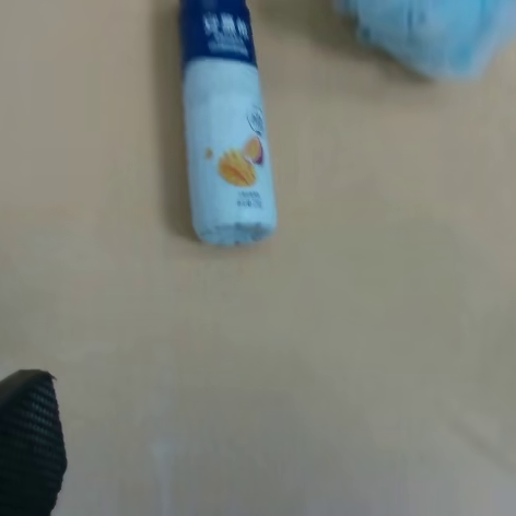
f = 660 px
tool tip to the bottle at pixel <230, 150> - 28.0 cm.
